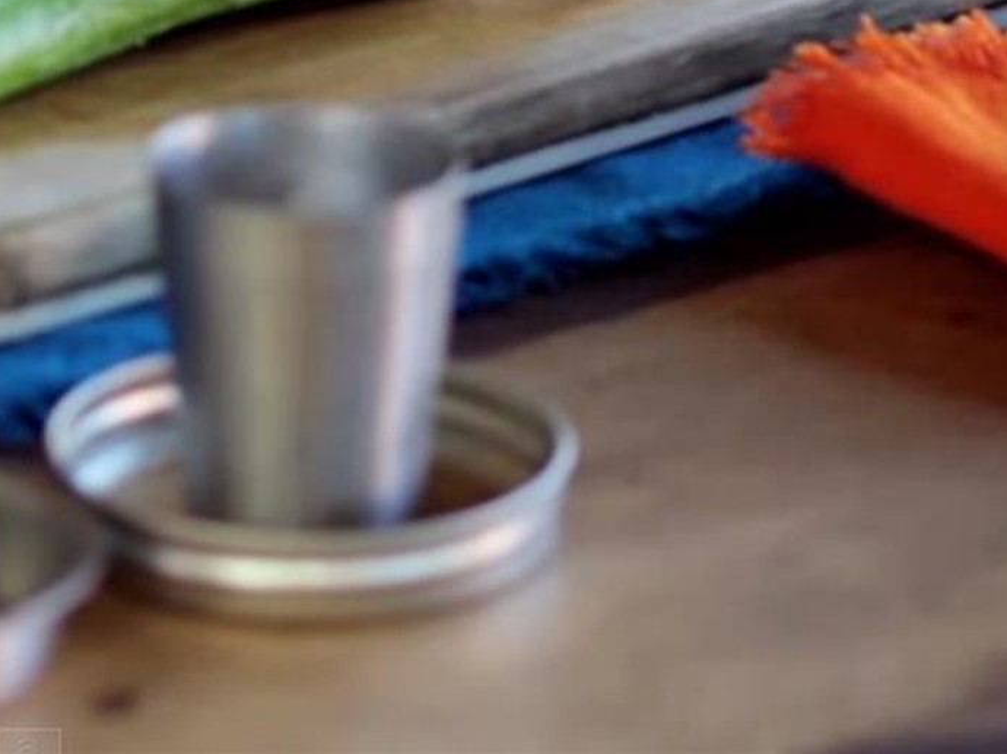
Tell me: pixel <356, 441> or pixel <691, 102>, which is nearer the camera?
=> Pixel <356, 441>
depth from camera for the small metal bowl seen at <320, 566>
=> About 109.4cm
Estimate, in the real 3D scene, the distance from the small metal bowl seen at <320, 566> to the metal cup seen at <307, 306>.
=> About 5.4cm
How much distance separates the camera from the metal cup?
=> About 107.2cm
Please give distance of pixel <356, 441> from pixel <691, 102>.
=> About 23.6cm
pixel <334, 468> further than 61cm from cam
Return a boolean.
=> True
